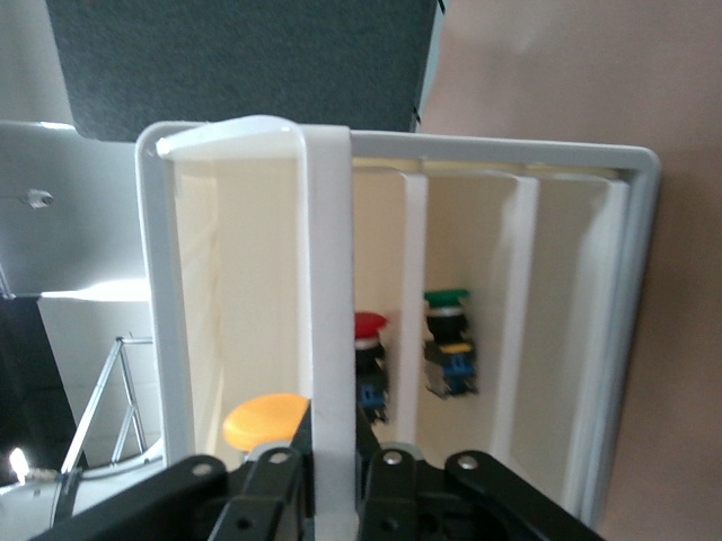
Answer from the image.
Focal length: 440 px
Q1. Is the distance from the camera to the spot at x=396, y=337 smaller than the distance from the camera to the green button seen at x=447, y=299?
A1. Yes

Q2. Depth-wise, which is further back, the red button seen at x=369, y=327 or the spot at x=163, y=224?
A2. red button seen at x=369, y=327

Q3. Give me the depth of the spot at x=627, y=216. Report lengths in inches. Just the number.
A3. 10.6

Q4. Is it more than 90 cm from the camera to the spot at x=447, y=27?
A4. No

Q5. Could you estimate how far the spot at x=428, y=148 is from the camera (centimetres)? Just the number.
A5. 22.5

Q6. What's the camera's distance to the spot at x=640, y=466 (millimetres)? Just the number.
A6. 283

